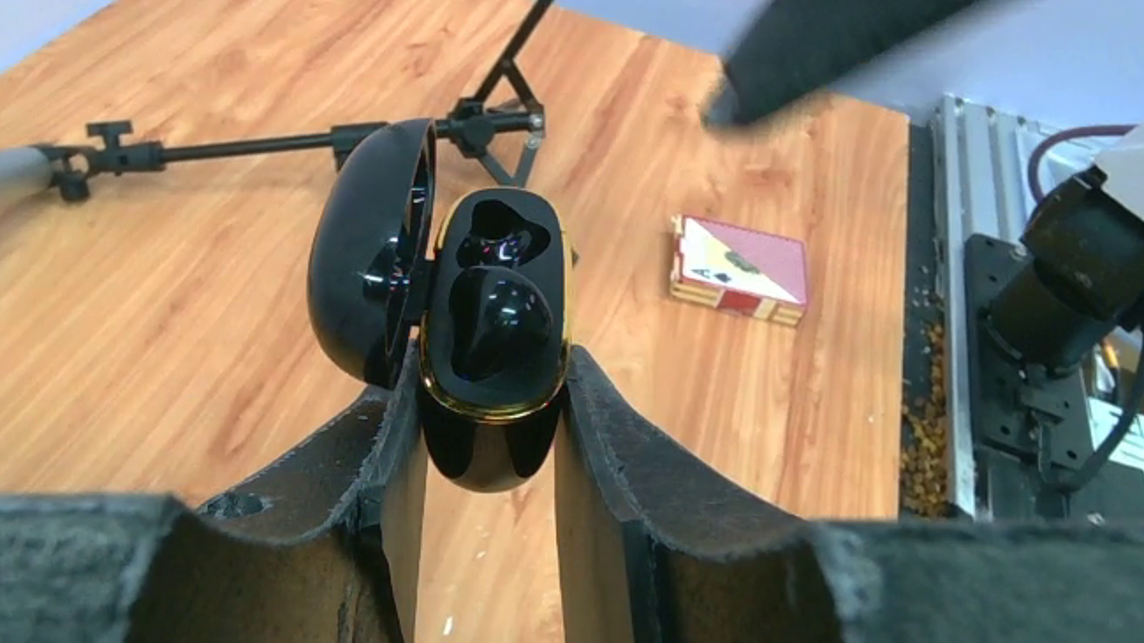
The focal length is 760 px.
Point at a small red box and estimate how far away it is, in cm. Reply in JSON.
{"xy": [740, 265], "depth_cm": 52.2}
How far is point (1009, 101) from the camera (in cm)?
72.7
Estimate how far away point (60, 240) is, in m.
0.492
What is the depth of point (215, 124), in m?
0.586
